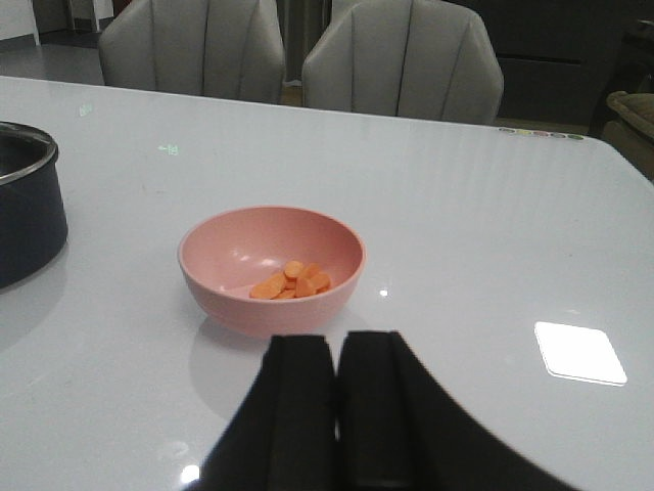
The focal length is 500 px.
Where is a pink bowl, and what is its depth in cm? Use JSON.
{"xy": [237, 248], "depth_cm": 41.1}
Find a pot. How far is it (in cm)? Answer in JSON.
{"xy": [33, 217], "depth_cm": 39.1}
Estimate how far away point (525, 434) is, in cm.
30.6
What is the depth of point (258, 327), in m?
0.328
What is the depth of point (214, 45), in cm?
131.4
